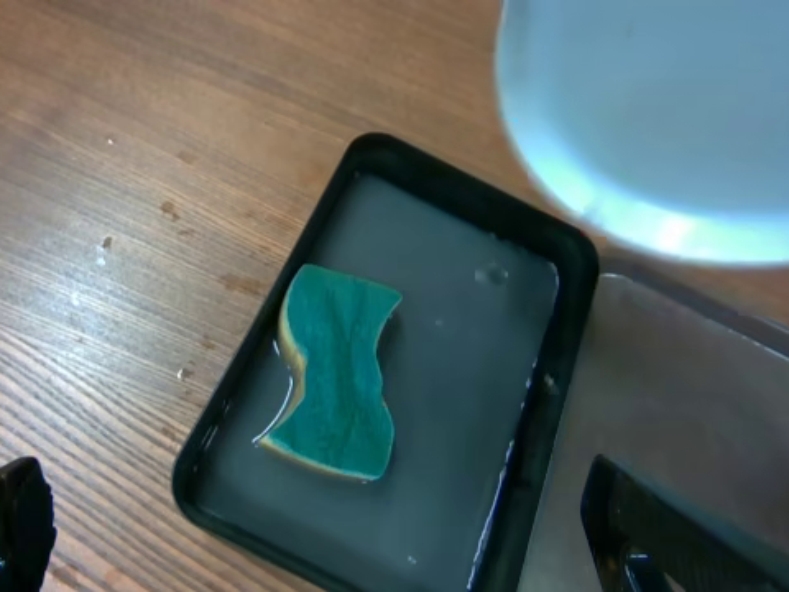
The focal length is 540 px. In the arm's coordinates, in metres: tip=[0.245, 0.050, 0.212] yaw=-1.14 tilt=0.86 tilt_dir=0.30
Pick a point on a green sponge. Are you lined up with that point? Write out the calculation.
Green sponge: at (329, 433)
Spot straight below the gripper: (251, 507)
Gap right in the image: about 0.039 m
Gap up in the image: about 0.038 m
Image right, in the arm's axes = (cos(yaw), sin(yaw)) = (cos(-1.14), sin(-1.14)) = (0.418, -0.909)
Image up, in the arm's axes = (-sin(yaw), cos(yaw)) = (0.909, 0.418)
Move = gap right * image right + gap up * image up = 0.039 * (0.418, -0.909) + 0.038 * (0.909, 0.418) = (0.051, -0.020) m
Target = tip + move = (0.245, 0.050) + (0.051, -0.020) = (0.296, 0.030) m
Distance to move = sqrt(0.051^2 + (-0.020)^2) = 0.055 m
Lined up (within 0.02 m)? 0.055 >= 0.02, so no
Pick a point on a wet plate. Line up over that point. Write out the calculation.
Wet plate: at (490, 268)
Spot straight below the gripper: (251, 507)
Gap right in the image: about 0.160 m
Gap up in the image: about 0.161 m
Image right, in the arm's axes = (cos(yaw), sin(yaw)) = (cos(-1.14), sin(-1.14)) = (0.418, -0.909)
Image up, in the arm's axes = (-sin(yaw), cos(yaw)) = (0.909, 0.418)
Move = gap right * image right + gap up * image up = 0.160 * (0.418, -0.909) + 0.161 * (0.909, 0.418) = (0.213, -0.078) m
Target = tip + move = (0.245, 0.050) + (0.213, -0.078) = (0.458, -0.028) m
Distance to move = sqrt(0.213^2 + (-0.078)^2) = 0.227 m
Already lined up (within 0.02 m)? 0.227 >= 0.02, so no
